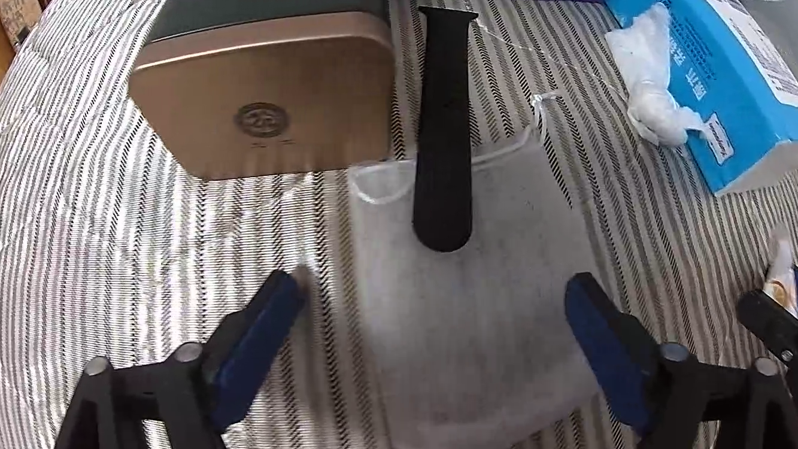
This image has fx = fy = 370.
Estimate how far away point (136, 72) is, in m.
0.074
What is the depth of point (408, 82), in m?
0.162
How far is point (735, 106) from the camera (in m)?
0.126
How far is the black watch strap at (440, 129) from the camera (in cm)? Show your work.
True span ≈ 2.2 cm
Edge pixels: (417, 129), (470, 130)
Apparent span = √((470 - 417)² + (130 - 129)²) = 53 px
Depth = focal length × true span / apparent span = 370 × 2.2 / 53 = 15.4 cm
